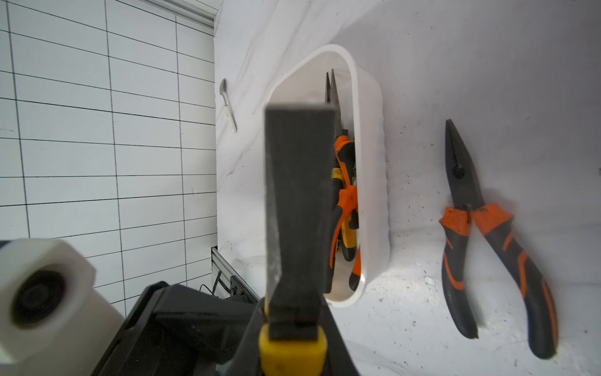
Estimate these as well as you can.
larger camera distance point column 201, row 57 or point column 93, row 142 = Point column 201, row 57
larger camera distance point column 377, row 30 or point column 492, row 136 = Point column 377, row 30
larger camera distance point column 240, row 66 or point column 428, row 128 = Point column 240, row 66
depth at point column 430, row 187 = 0.195m
